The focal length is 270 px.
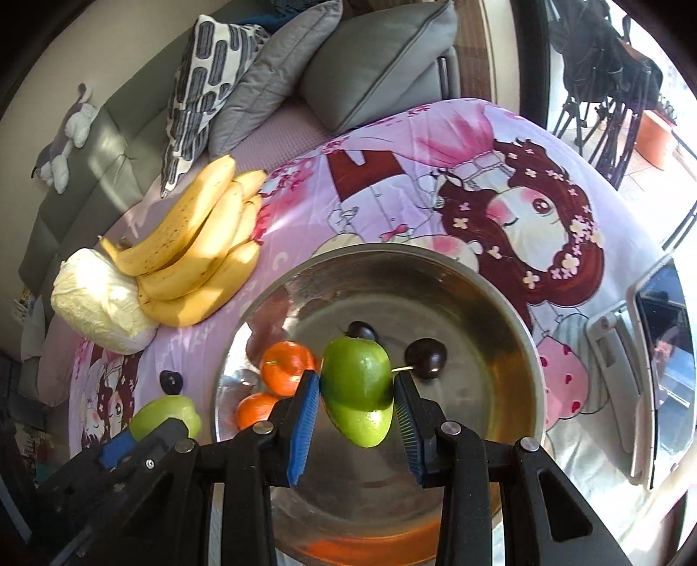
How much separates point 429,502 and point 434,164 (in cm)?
31.1

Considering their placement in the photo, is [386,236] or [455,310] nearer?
[455,310]

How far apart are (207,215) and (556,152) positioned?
1.311 ft

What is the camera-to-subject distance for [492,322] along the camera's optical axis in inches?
6.04

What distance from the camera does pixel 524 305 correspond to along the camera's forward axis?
6.54 inches

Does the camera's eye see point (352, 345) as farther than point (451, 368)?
No

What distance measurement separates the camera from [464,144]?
251 millimetres

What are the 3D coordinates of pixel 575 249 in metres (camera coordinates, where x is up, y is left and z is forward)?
(0.048, -0.185, 0.163)

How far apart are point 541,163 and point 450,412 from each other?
0.880 ft

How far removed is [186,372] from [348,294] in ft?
0.661

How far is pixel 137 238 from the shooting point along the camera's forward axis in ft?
1.546

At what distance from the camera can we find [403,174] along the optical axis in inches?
10.32

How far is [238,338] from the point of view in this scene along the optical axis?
20.5 cm

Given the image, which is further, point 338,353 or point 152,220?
point 152,220

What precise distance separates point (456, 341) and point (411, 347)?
35 millimetres

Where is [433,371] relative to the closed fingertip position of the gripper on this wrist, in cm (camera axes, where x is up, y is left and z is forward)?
(-0.3, -4.8, 2.9)

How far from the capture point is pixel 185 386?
24.2 cm

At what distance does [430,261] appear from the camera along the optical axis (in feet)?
0.577

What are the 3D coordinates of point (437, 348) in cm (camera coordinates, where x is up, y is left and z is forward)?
(-2.6, -5.3, 16.3)

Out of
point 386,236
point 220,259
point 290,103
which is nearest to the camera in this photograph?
point 386,236

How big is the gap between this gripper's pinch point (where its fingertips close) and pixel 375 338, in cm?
6.3

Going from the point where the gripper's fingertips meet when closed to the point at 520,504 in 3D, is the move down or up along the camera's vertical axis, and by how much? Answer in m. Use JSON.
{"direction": "down", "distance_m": 0.017}

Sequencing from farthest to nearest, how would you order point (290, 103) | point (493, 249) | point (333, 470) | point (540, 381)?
point (290, 103)
point (493, 249)
point (333, 470)
point (540, 381)

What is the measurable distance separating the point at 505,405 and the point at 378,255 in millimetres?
137

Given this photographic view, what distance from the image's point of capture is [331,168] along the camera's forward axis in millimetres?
308

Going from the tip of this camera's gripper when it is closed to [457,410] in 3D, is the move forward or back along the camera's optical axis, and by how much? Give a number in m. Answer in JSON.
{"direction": "forward", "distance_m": 0.029}

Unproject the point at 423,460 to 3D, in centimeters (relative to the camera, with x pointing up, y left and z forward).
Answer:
(-4.5, -2.1, 6.8)
